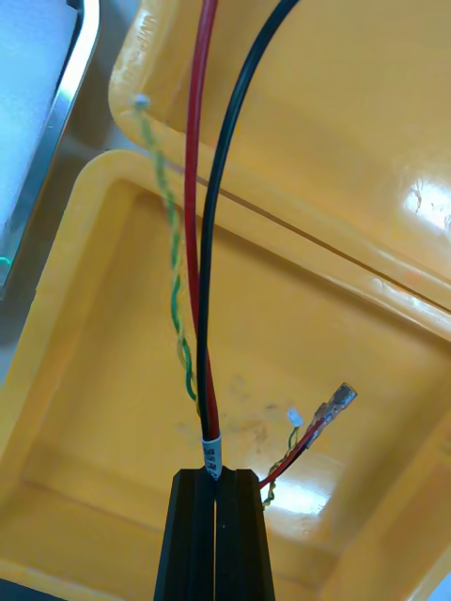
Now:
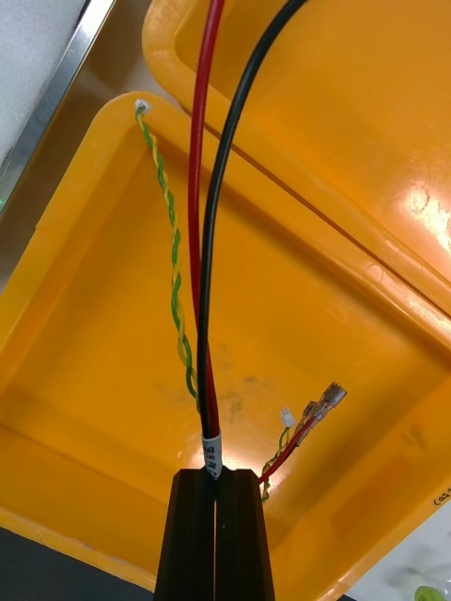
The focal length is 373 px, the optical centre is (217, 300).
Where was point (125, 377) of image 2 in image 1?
[145, 420]
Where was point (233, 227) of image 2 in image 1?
[229, 259]
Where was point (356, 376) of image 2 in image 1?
[379, 388]
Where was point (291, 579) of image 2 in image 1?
out of view
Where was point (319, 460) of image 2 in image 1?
[357, 481]
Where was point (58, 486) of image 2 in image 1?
[94, 541]
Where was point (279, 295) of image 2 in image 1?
[286, 318]
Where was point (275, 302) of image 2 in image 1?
[283, 326]
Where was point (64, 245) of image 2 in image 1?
[64, 304]
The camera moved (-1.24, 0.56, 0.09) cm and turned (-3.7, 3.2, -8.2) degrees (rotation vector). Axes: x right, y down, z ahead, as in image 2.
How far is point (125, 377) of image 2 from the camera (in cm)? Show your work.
Match in image 1: (145, 420)
Lens distortion: small
Without the rotation = (145, 420) rotated by (3.7, -3.2, 8.2) degrees = (110, 383)
Disparity in x = 110 - 125 = -15 px
Pixels from centre = 110 - 217 = -107 px
Depth = (focal length * move right - pixels from centre * move ahead) / disparity = (373 * (-1.24) - (-107) * 0.09) / (-15) = (-462.52 - (-9.63)) / (-15) = -452.89 / (-15) = 30.2 cm
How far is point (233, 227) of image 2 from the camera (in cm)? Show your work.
Match in image 1: (229, 259)
Lens distortion: small
Without the rotation = (229, 259) rotated by (3.7, -3.2, 8.2) degrees = (216, 235)
Disparity in x = 216 - 233 = -17 px
Pixels from centre = 216 - 217 = -1 px
Depth = (focal length * move right - pixels from centre * move ahead) / disparity = (373 * (-1.24) - (-1) * 0.09) / (-17) = (-462.52 - (-0.09)) / (-17) = -462.43 / (-17) = 27.2 cm
